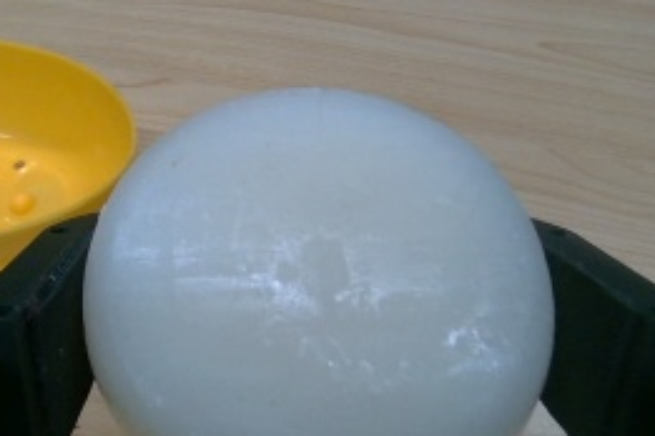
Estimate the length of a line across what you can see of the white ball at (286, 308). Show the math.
Real size ≈ 6.2 cm
Endpoints: (86, 308), (550, 308)
Size in the image = 550 - 86 = 464 px
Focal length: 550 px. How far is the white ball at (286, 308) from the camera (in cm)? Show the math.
Depth = focal length * real size / size in the image = 550 * 6.2 / 464 = 7.3 cm
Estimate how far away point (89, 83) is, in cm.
16.2
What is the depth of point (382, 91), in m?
0.228
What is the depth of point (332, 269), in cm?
6.8
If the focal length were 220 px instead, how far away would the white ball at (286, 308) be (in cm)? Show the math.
Depth = focal length * real size / size in the image = 220 * 6.2 / 464 = 2.9 cm
